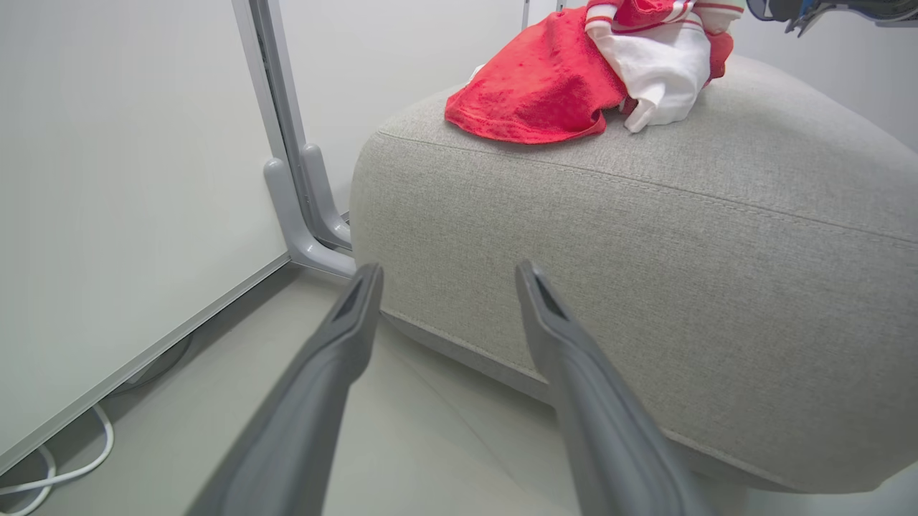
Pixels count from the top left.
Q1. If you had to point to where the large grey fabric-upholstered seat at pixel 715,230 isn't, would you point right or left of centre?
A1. left

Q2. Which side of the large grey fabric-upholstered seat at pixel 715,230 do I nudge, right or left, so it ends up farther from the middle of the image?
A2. left

